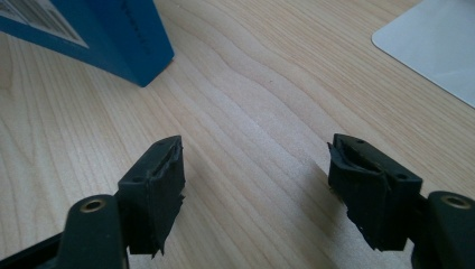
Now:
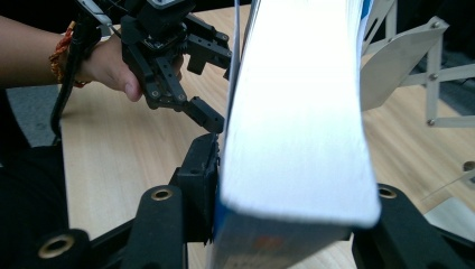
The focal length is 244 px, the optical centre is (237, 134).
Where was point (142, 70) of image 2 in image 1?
out of view
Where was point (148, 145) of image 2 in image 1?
out of view
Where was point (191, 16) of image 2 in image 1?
out of view
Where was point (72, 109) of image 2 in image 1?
out of view
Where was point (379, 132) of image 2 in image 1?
out of view
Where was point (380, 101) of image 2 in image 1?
out of view
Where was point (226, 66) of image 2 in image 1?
out of view
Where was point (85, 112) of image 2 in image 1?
out of view
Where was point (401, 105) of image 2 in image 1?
out of view
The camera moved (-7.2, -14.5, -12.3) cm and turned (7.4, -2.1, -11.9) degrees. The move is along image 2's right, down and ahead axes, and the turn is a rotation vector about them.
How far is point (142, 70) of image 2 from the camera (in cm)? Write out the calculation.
Same point in image 1: out of view, so can't triangulate
Estimated depth ≈ 21.0 cm
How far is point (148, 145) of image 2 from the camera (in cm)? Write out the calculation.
Same point in image 1: out of view, so can't triangulate
Estimated depth ≈ 33.0 cm
